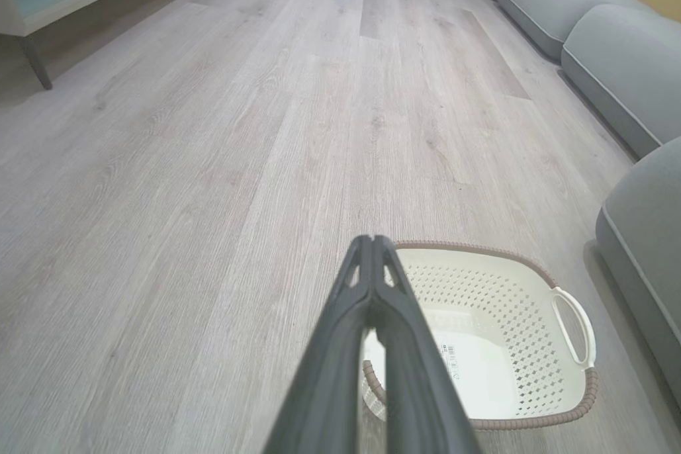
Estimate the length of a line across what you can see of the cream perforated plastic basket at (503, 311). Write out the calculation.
Physical size ≈ 24.4 cm
Edges: (475, 246), (552, 424)
Apparent size = √((552 − 475)² + (424 − 246)²) = 194 px
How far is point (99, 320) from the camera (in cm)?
47.4
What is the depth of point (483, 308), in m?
0.572
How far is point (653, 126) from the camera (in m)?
1.057
